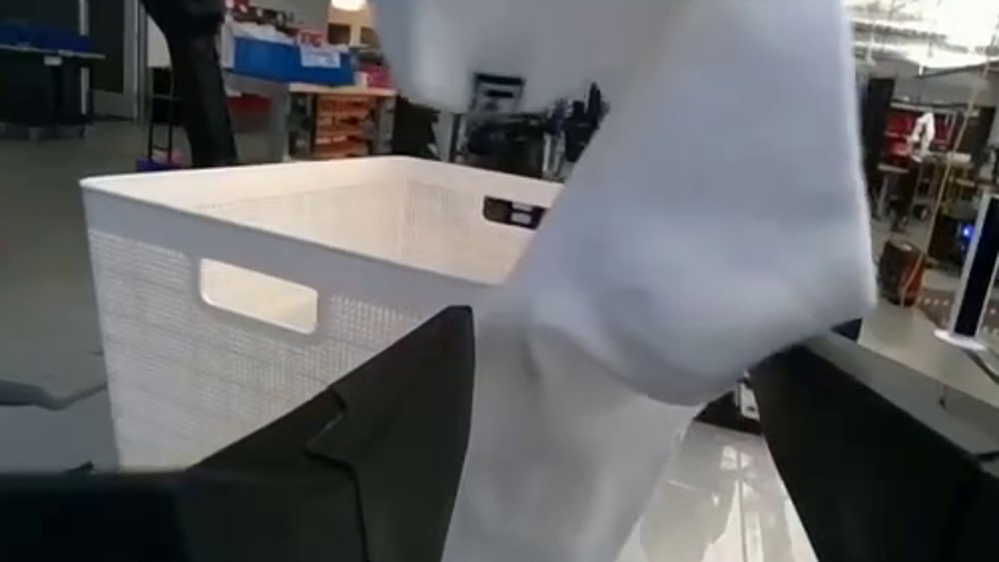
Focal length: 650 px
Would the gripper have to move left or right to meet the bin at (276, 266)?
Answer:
Looks like left.
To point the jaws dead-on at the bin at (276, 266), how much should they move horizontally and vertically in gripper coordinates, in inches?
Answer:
Go 6.2in left and 3.3in down.
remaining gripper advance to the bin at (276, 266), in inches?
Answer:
Estimated 8.7in.
